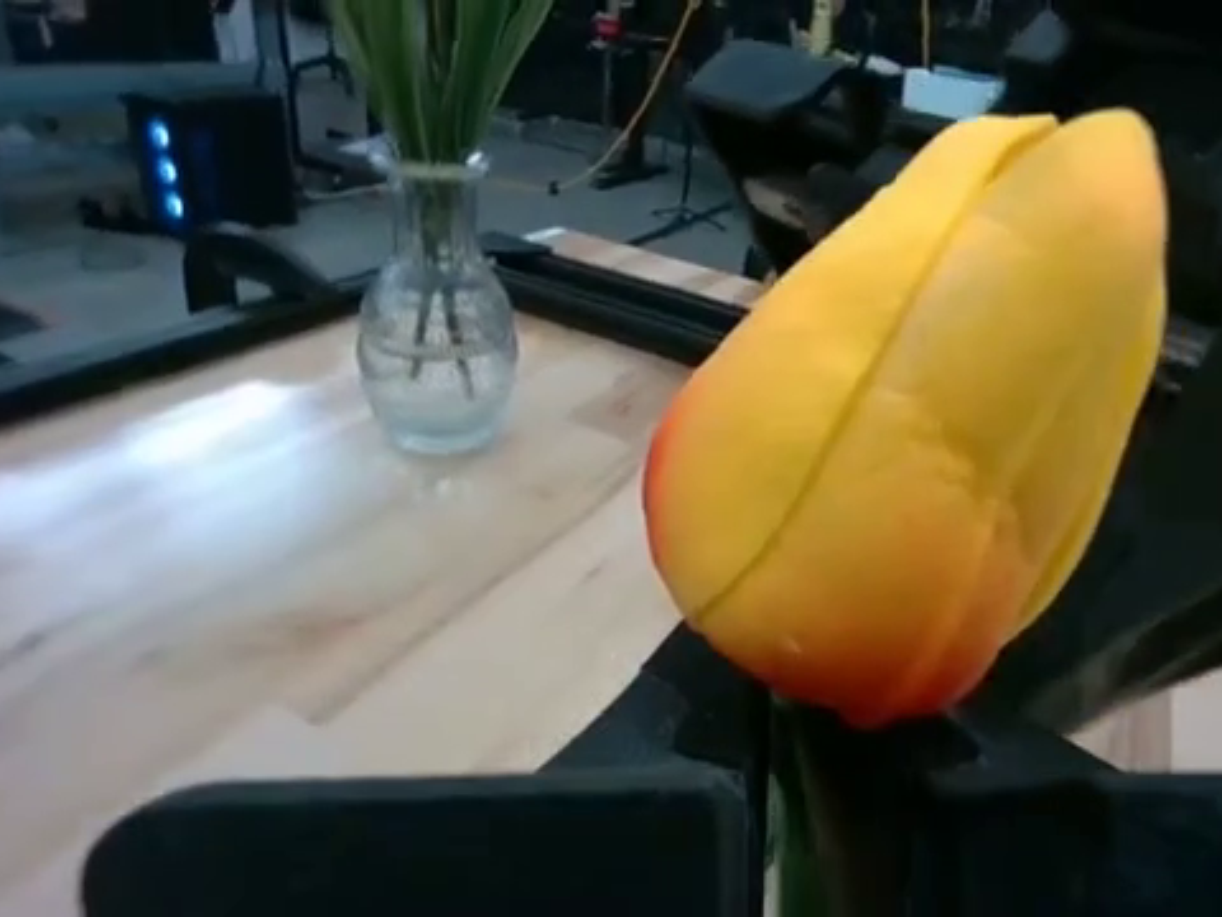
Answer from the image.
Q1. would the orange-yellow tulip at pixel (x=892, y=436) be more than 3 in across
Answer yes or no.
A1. no

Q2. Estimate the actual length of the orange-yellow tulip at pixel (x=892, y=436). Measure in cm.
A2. about 5.6 cm

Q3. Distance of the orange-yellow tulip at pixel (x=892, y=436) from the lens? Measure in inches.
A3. about 2.7 in

